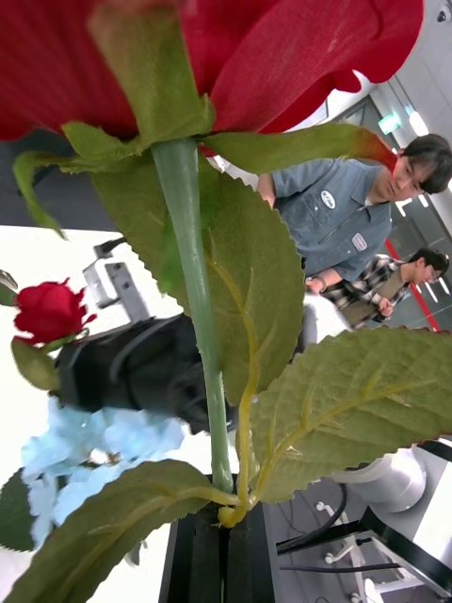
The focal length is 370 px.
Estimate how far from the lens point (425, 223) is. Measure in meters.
4.93
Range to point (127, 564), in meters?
0.51
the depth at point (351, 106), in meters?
5.07
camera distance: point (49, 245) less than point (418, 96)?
Yep.
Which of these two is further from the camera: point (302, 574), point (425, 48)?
point (425, 48)
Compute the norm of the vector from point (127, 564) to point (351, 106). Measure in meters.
5.82
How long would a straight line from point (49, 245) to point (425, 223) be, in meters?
5.30
